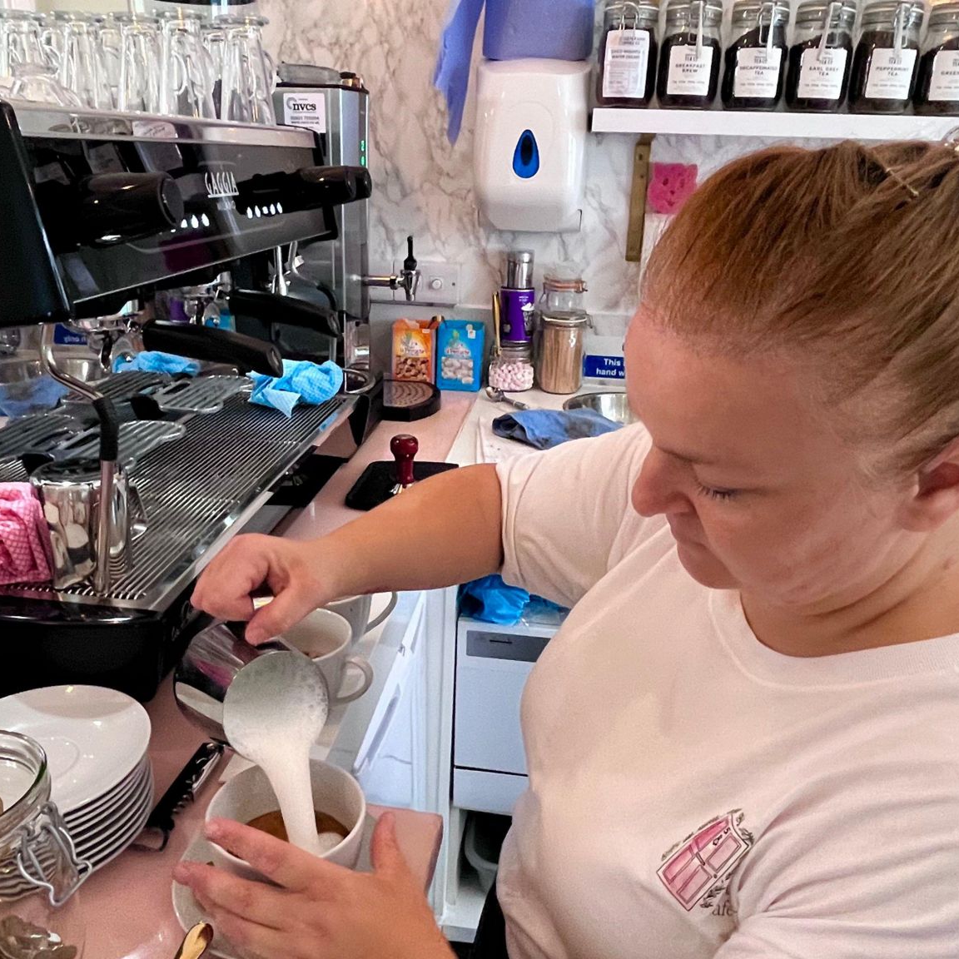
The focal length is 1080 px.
sensor-to-wall-mounted soap dispenser at (531, 142) distance (cm): 158
the surface at (629, 151) camera distance (cm): 173
the white coffee cup at (264, 801) observed depth (cm): 70
distance camera to the surface at (801, 237) (cm): 57
front-most of the surface at (822, 318), the surface at (611, 153): surface at (822, 318)
straight-line distance the white coffee cup at (264, 801) to the wall-mounted soap dispenser at (531, 142) (cm): 114
